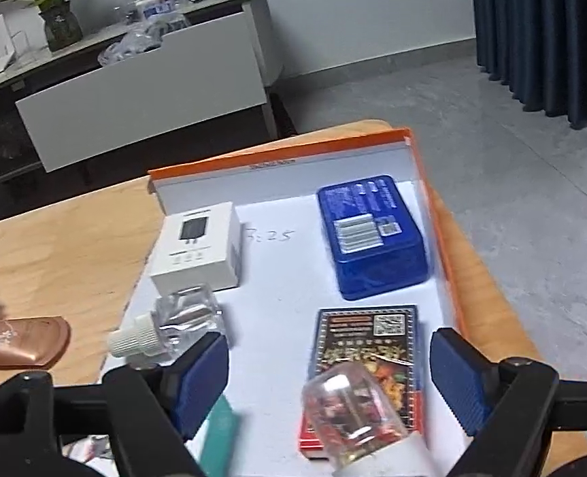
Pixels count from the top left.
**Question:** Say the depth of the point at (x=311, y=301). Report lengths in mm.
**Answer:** I'd estimate 326 millimeters.

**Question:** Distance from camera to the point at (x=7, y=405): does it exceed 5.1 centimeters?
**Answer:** yes

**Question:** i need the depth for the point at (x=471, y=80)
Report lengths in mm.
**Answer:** Somewhere near 1518 millimeters.

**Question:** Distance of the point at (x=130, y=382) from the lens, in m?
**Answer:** It's 0.09 meters away.

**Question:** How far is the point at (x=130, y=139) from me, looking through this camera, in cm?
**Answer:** It's about 119 centimeters away.

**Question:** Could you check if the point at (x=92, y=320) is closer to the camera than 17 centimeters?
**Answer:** no

